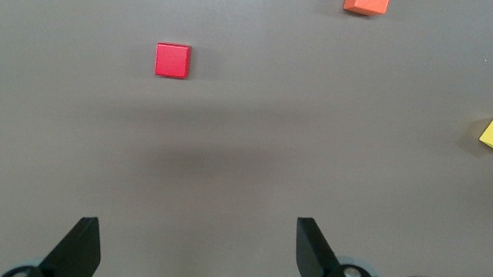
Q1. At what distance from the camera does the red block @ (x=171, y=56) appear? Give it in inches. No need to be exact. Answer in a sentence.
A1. From the viewpoint of this photo, the red block @ (x=171, y=56) is 20 inches away.

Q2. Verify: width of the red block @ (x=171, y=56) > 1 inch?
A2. Yes.

